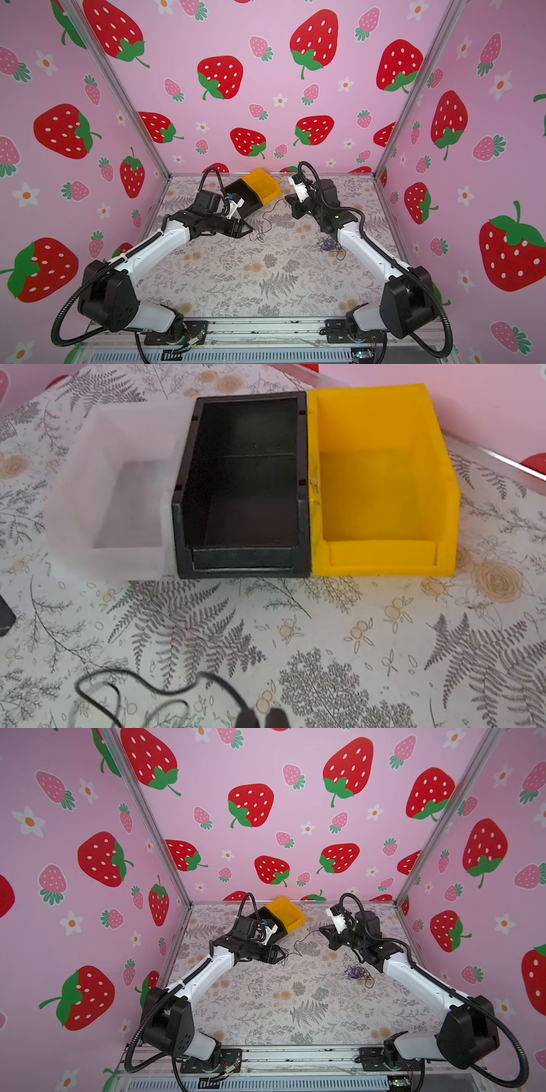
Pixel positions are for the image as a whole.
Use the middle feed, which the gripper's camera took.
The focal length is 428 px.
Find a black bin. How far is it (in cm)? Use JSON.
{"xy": [240, 562], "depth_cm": 38.2}
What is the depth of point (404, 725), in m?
0.32
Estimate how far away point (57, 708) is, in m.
0.36
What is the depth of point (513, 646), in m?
0.34
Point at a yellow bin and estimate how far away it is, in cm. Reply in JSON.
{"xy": [380, 558], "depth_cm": 36.8}
